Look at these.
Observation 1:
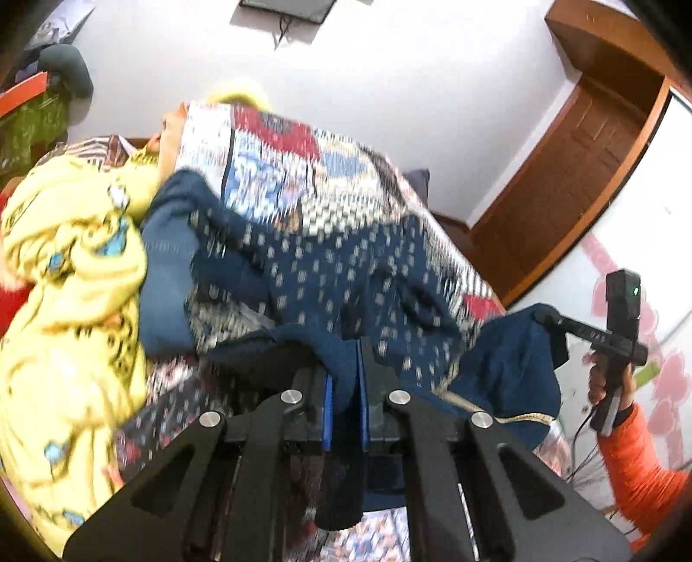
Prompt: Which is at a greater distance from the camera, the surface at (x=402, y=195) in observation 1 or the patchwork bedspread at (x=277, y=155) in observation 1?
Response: The surface at (x=402, y=195) in observation 1 is more distant.

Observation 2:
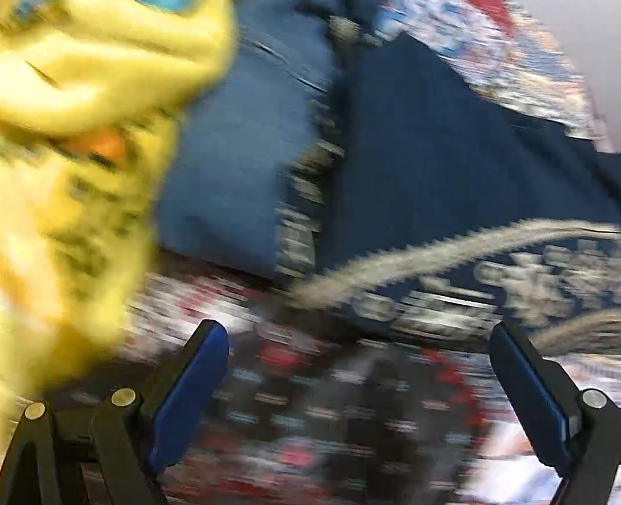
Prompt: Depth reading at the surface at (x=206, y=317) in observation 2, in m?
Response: Approximately 0.177 meters.

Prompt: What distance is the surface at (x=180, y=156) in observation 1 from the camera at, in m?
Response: That's 0.354 meters.

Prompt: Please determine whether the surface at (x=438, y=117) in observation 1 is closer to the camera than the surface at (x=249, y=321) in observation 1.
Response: No

